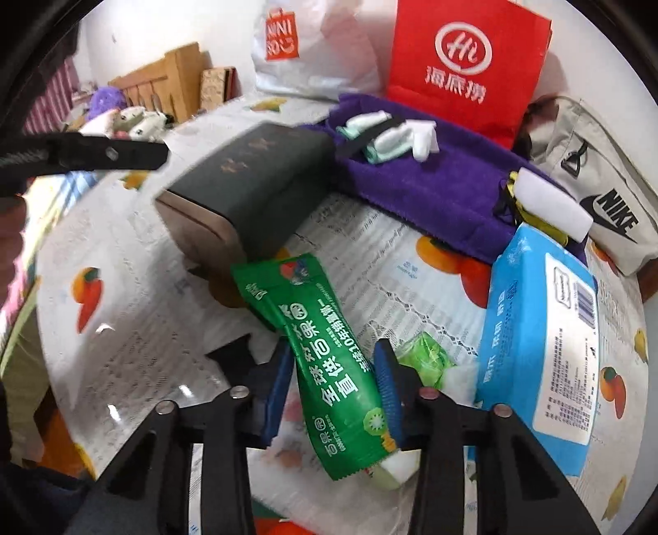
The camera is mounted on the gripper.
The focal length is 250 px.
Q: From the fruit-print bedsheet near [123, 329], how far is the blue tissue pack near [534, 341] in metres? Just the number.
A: 0.265
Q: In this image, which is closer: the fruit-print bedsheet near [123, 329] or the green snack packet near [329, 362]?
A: green snack packet
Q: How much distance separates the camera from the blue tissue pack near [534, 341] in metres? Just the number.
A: 0.096
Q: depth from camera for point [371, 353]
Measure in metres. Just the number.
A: 0.149
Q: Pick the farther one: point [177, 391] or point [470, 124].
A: point [470, 124]
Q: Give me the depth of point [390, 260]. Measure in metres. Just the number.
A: 0.188
